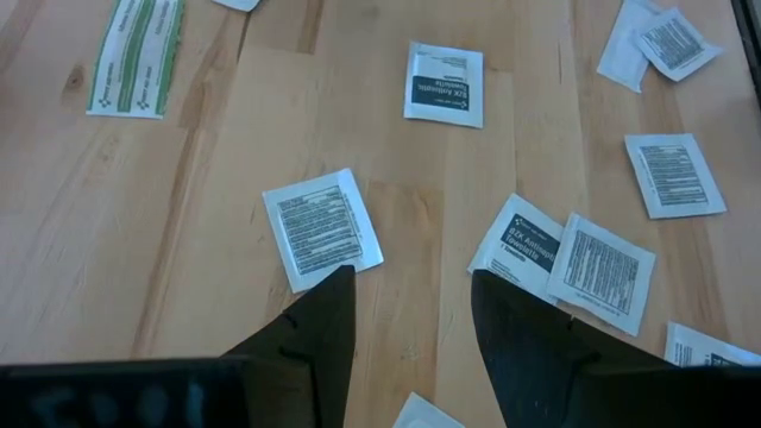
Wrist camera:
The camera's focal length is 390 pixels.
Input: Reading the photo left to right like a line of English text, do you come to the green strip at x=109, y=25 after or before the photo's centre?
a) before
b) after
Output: a) before
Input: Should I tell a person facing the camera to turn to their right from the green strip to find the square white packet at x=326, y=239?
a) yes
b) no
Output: b) no
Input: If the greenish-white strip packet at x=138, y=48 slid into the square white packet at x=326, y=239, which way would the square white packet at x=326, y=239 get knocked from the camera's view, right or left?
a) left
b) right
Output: b) right
